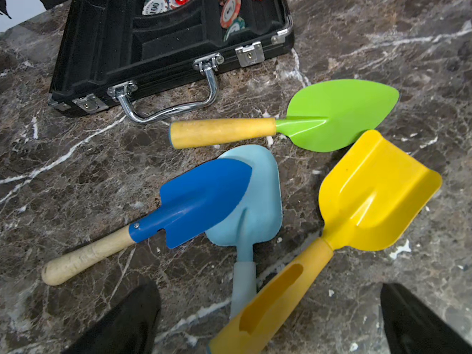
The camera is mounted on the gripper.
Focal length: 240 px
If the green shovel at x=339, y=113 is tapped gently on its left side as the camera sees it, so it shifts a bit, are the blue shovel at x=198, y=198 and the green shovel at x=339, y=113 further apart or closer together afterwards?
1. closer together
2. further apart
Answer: 2. further apart
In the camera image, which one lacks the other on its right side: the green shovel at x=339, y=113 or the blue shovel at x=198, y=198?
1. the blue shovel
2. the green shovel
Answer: 2. the green shovel
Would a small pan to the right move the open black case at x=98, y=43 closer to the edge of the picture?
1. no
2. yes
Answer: 2. yes
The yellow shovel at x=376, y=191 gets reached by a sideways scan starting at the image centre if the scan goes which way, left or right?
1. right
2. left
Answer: 1. right
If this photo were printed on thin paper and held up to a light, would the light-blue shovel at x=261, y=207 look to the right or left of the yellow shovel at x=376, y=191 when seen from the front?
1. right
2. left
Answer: 2. left
